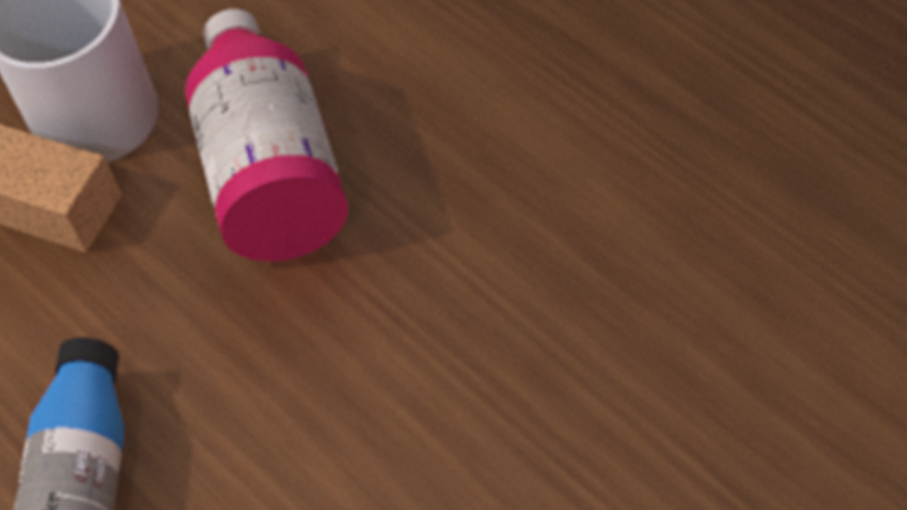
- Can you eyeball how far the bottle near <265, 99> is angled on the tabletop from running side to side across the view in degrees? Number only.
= 74
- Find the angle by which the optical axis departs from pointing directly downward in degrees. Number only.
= 35
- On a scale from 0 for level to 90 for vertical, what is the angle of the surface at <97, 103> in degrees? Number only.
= 90
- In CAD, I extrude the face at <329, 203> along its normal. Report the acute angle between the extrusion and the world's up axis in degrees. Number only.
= 90
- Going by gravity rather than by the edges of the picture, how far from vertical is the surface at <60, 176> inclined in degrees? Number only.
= 90
